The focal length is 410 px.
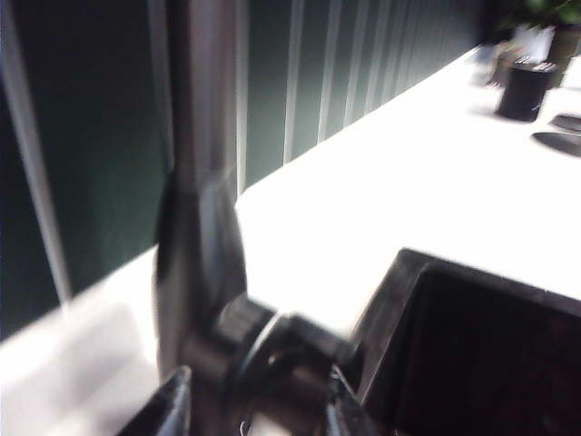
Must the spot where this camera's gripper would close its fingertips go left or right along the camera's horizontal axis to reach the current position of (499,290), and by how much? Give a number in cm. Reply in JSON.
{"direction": "right", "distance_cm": 17.4}

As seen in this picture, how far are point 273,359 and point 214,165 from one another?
7.5cm

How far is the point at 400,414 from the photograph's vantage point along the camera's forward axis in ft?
1.39

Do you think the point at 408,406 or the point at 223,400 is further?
the point at 408,406

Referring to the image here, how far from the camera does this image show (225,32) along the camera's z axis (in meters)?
0.13

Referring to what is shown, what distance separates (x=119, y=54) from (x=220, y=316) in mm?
139

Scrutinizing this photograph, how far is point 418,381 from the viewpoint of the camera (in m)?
0.40

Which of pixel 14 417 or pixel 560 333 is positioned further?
pixel 560 333

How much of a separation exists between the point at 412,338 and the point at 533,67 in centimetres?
64.7

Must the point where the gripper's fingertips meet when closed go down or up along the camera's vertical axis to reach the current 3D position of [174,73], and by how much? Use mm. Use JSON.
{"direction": "up", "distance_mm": 84}

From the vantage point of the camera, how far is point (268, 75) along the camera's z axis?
1.075 ft

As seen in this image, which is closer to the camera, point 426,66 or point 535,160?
point 535,160

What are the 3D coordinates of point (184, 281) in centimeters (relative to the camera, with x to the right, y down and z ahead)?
(-4.5, 2.4, 16.2)

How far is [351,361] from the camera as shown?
14.9cm

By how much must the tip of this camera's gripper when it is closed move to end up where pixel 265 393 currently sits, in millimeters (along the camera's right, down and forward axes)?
(-3, 27, 59)

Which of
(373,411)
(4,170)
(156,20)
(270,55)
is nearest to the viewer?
(4,170)

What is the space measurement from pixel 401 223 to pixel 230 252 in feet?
0.98

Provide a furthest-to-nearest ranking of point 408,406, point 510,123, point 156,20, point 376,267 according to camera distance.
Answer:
point 510,123 > point 408,406 > point 376,267 > point 156,20

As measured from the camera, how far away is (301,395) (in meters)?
0.15

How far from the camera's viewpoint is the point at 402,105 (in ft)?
2.33

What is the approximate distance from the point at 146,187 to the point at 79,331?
8.8cm

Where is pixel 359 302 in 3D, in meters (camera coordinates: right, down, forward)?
(0.047, 0.065, 0.321)

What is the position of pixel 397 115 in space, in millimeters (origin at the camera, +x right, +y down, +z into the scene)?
(165, -172, 688)

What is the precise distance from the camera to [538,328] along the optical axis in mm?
335

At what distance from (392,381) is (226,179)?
26.9 centimetres

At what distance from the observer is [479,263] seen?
37.6cm

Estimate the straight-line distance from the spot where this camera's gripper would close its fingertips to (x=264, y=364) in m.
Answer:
0.06
